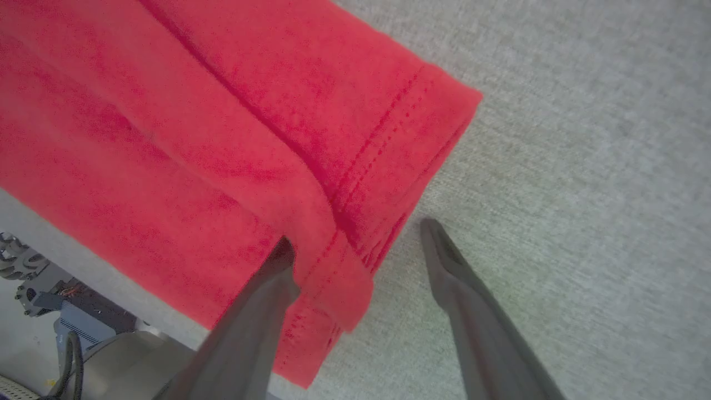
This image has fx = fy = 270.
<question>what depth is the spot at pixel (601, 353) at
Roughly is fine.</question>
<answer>Approx. 9 cm.</answer>
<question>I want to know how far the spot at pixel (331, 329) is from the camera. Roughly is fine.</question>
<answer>Approx. 11 cm.</answer>
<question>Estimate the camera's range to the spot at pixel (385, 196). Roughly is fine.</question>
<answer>Approx. 9 cm.</answer>
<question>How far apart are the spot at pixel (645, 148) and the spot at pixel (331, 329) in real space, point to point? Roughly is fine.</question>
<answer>Approx. 12 cm.</answer>
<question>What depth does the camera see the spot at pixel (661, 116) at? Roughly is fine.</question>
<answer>Approx. 8 cm.</answer>
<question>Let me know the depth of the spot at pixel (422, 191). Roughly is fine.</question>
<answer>Approx. 9 cm.</answer>
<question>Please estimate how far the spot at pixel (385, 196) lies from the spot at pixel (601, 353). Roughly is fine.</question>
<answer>Approx. 9 cm.</answer>
